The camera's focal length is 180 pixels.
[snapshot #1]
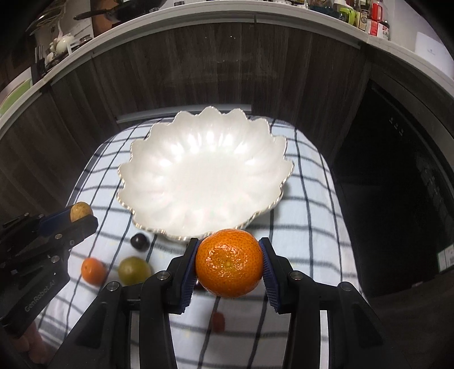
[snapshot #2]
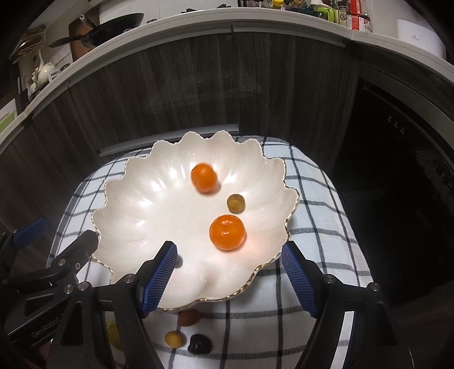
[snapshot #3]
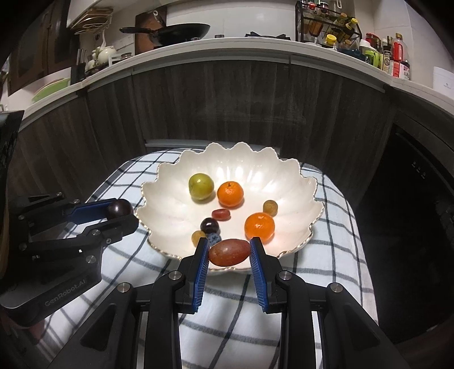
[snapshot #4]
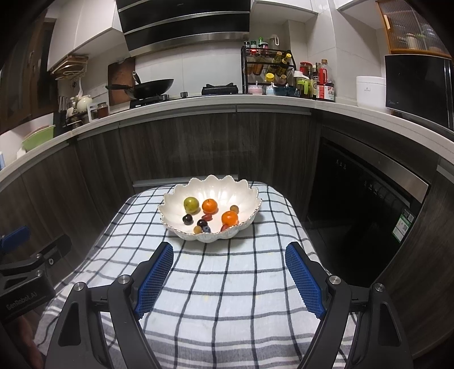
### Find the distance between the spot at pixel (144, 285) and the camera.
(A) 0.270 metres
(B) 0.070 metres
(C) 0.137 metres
(B) 0.070 metres

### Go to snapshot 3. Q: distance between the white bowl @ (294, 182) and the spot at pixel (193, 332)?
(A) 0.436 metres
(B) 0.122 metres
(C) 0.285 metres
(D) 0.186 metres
(C) 0.285 metres

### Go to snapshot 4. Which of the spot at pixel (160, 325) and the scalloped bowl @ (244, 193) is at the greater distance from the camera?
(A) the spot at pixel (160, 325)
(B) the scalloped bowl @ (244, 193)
(B) the scalloped bowl @ (244, 193)

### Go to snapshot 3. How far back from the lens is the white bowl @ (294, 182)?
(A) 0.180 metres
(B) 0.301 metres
(B) 0.301 metres

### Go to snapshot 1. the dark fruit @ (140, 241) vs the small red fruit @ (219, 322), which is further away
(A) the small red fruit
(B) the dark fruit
(B) the dark fruit

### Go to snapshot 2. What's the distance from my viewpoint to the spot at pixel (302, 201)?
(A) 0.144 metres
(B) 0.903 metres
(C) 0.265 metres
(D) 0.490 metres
(C) 0.265 metres

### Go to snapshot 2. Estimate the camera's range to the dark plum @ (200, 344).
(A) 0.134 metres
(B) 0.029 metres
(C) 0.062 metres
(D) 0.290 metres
(A) 0.134 metres

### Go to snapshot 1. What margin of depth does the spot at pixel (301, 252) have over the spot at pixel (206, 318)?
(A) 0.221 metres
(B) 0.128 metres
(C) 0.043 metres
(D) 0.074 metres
(C) 0.043 metres

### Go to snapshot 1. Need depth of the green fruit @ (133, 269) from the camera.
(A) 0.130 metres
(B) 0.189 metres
(B) 0.189 metres

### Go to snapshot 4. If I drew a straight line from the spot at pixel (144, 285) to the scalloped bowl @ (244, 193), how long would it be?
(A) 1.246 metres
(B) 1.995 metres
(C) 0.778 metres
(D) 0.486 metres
(D) 0.486 metres

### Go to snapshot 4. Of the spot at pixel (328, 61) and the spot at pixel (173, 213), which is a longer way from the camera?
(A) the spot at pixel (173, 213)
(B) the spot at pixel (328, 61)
(B) the spot at pixel (328, 61)

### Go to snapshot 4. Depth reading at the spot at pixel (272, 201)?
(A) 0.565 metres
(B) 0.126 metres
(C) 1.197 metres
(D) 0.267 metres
(A) 0.565 metres

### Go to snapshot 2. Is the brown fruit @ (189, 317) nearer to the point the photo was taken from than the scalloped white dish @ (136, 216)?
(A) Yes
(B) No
(A) Yes

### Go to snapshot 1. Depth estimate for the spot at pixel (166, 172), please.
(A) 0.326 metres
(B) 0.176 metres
(A) 0.326 metres

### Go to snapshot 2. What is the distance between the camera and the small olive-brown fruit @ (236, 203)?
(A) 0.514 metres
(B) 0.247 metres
(B) 0.247 metres

